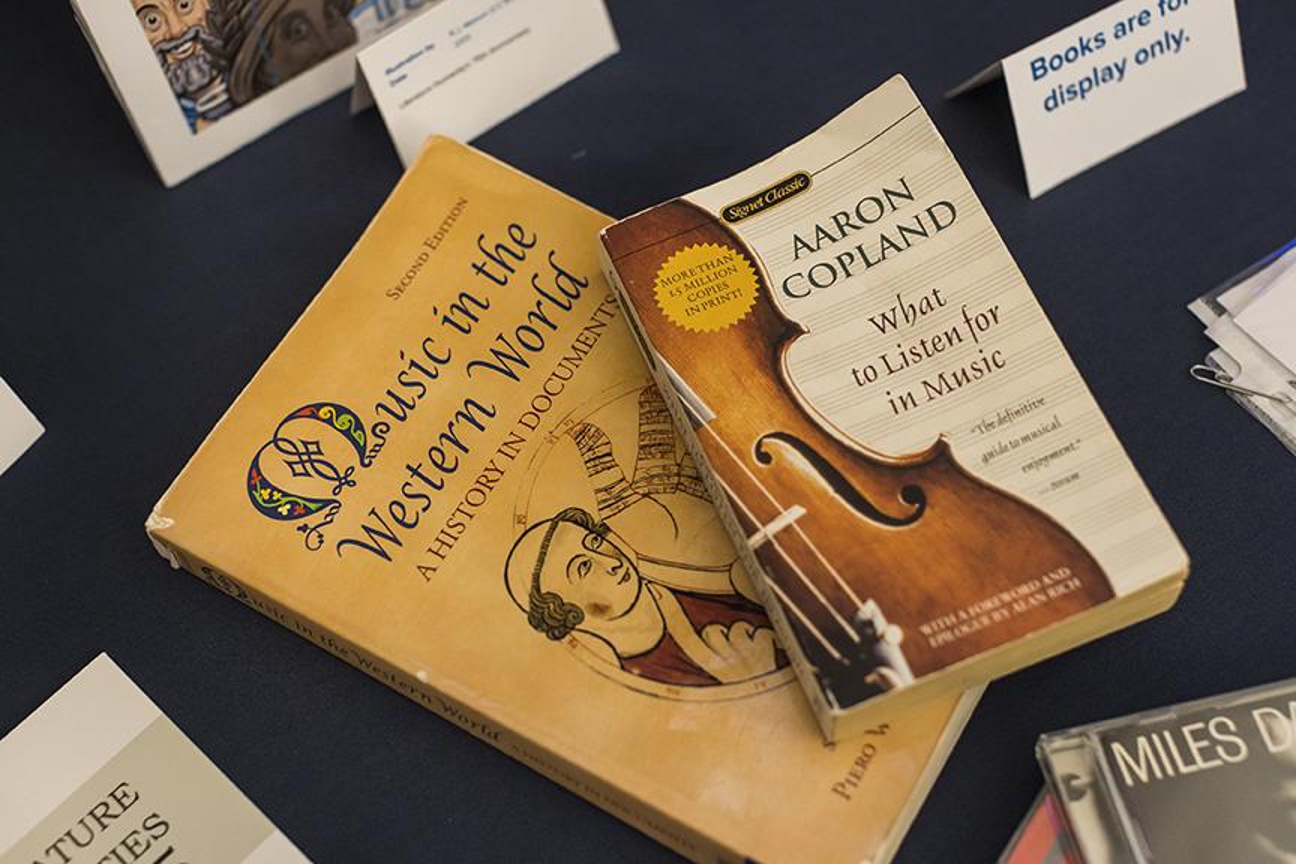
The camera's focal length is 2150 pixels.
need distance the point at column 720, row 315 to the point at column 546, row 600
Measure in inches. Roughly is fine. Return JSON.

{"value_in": 4}

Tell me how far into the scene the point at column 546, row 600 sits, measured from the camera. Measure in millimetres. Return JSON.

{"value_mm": 638}

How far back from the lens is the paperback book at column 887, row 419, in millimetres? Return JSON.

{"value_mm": 629}

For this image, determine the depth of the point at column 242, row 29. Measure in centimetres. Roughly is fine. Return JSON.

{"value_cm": 71}

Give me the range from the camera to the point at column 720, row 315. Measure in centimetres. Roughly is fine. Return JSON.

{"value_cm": 65}

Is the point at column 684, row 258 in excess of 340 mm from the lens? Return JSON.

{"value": true}

